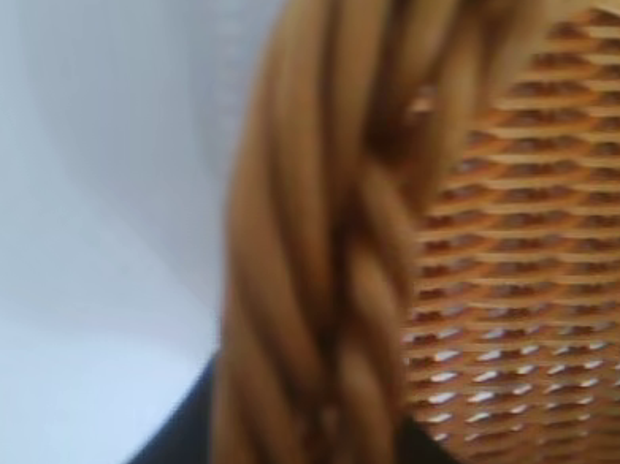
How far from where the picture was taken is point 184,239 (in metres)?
0.202

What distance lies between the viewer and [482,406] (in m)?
0.184

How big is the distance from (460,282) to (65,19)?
0.100 metres

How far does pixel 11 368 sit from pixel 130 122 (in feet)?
0.227

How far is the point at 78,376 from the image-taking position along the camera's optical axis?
208 millimetres

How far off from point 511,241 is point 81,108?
9.8 cm

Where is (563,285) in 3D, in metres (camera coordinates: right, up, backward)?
(0.054, -0.011, -0.175)

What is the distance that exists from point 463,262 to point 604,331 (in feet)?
0.133

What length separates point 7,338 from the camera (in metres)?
0.199

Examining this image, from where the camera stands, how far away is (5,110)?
0.179 metres

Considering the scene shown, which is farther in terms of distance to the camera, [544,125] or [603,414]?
[603,414]

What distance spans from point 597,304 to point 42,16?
0.440 ft

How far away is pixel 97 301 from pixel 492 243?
9.8 cm

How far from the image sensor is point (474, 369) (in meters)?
0.179

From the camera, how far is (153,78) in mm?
185

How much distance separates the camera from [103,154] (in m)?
0.189

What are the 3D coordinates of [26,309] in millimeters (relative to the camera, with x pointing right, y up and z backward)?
(-69, -19, -198)

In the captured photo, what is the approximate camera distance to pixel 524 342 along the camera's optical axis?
0.587 ft

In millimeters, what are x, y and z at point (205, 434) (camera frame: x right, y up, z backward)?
(-12, -23, -92)

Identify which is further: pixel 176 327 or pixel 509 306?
pixel 176 327

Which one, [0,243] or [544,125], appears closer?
[544,125]
